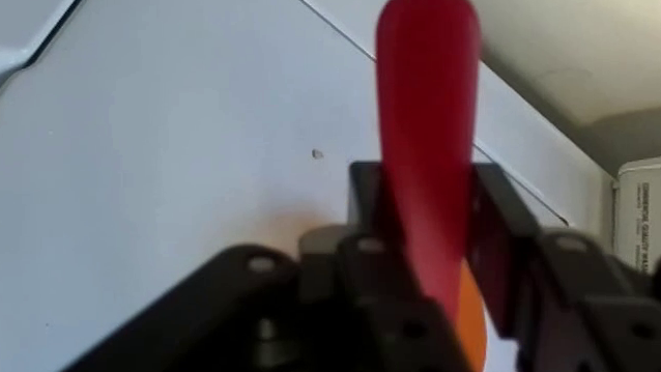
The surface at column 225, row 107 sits 18 in from the camera.
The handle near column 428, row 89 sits 6 in from the camera.
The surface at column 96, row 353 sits 4 in from the camera.
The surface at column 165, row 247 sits 16 in from the camera.
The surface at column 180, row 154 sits 17 in from the camera.
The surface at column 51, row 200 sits 15 in from the camera.
